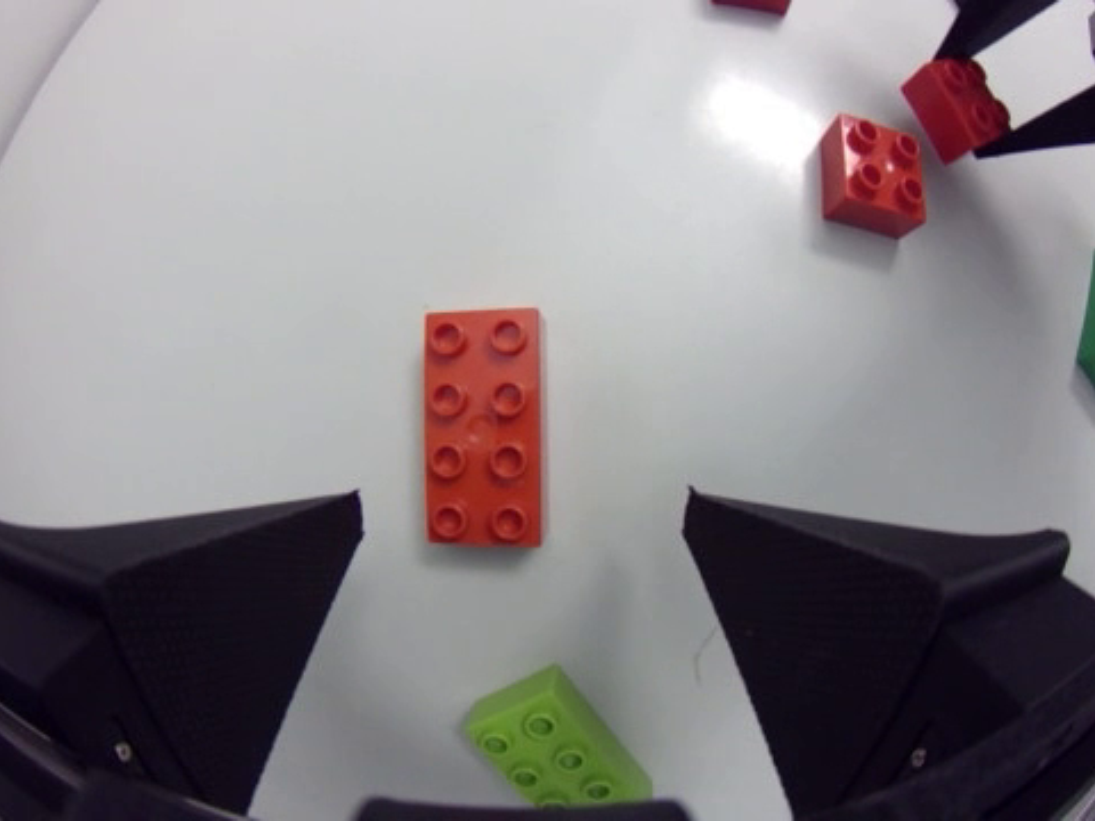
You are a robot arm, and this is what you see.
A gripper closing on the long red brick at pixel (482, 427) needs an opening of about three centimetres.
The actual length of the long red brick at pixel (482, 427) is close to six centimetres.
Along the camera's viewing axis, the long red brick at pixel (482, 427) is thirteen centimetres out.
